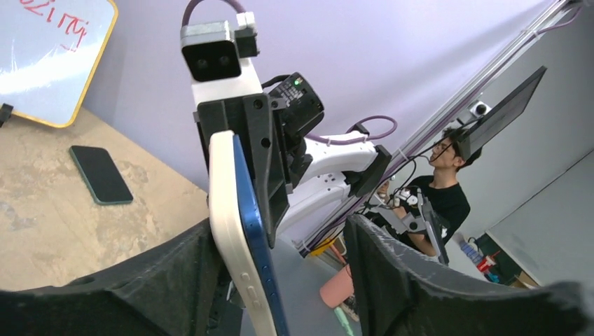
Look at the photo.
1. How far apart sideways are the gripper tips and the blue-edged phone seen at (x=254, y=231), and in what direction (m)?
Left 0.011 meters.
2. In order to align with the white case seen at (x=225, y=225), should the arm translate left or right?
Left.
